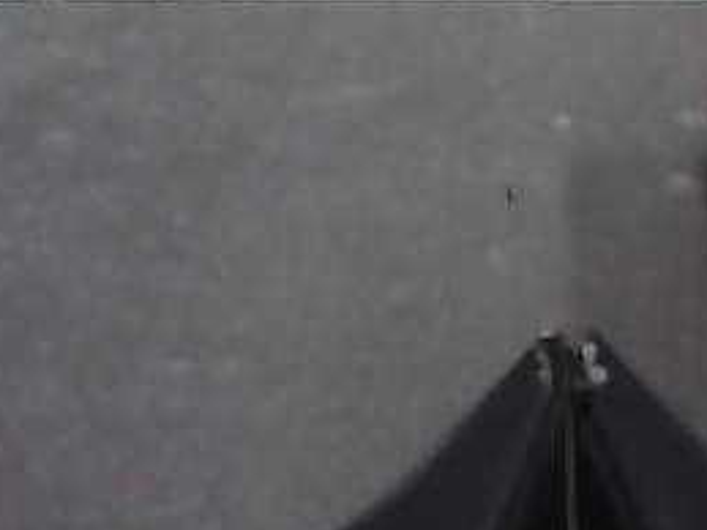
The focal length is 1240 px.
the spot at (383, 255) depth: 48.5 cm.
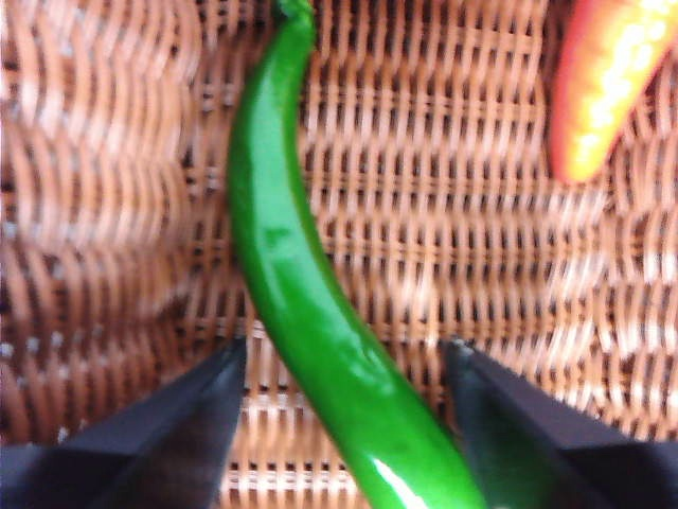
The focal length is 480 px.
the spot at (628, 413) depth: 14.8 cm.
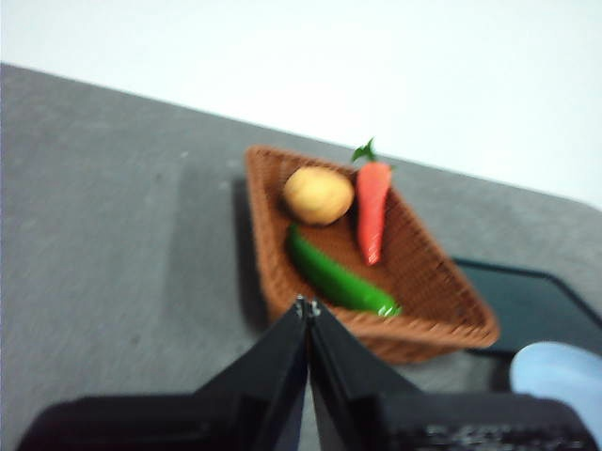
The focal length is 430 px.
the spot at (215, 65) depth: 69.4 cm.
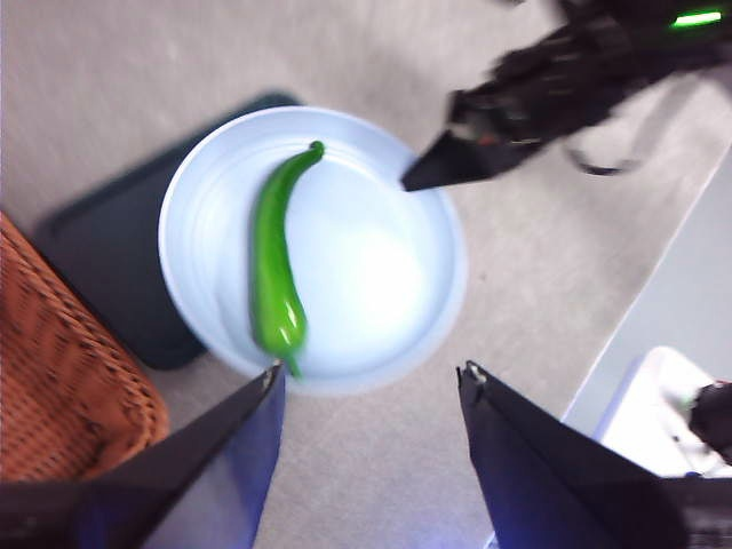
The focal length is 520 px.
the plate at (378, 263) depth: 42.4 cm.
